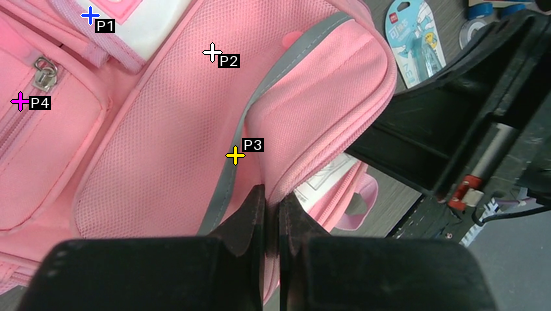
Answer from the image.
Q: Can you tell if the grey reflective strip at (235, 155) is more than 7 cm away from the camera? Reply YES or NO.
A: YES
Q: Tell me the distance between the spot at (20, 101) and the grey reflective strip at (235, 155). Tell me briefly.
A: That's roughly 11.8 cm.
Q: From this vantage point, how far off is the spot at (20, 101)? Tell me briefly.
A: Around 14.9 cm.
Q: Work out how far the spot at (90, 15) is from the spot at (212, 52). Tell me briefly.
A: ~7.0 cm
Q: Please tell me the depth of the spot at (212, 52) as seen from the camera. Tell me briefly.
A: I'd say 18.2 cm.
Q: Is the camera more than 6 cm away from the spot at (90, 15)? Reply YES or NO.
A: YES
